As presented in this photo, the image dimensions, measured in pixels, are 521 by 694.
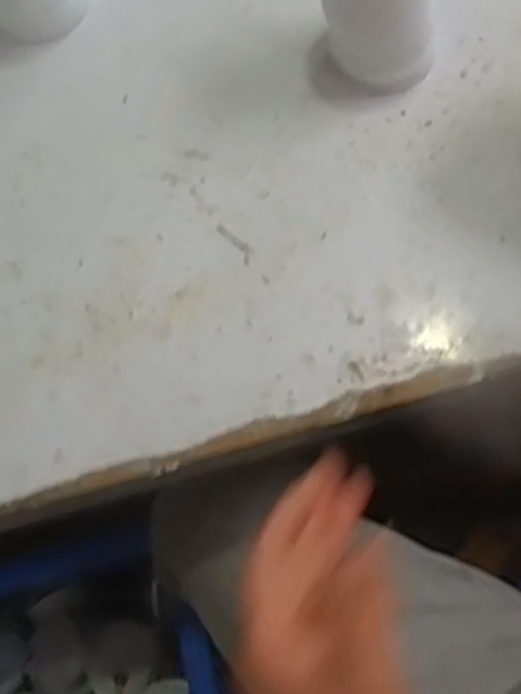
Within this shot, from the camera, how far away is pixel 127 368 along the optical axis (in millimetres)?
438

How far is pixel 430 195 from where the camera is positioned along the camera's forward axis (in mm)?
431

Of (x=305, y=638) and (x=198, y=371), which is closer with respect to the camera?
(x=305, y=638)

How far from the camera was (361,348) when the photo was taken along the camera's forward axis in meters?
0.418

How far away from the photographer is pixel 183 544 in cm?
59.7

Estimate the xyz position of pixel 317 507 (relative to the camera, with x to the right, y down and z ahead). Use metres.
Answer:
(0.029, 0.075, 0.406)

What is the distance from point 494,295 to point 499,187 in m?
0.061

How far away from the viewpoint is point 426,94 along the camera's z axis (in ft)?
1.457

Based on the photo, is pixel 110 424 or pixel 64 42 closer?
pixel 110 424

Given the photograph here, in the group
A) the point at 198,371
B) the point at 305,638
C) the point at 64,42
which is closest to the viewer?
the point at 305,638

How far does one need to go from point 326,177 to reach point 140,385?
148 mm

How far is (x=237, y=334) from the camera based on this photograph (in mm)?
431

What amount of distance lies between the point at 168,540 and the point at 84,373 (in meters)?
0.206

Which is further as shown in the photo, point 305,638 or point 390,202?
point 390,202

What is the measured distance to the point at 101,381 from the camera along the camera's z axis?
1.439 ft

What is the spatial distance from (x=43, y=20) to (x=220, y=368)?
0.780ft

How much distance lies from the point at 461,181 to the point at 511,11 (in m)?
0.115

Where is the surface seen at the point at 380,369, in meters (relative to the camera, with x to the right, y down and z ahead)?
(0.061, 0.011, 0.415)

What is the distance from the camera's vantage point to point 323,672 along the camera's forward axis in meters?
0.345

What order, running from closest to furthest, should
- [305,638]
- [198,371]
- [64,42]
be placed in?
1. [305,638]
2. [198,371]
3. [64,42]

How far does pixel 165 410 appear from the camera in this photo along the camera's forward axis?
0.430 meters

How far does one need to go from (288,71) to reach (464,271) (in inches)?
6.24

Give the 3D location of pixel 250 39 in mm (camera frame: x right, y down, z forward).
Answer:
(-7, -184, 468)
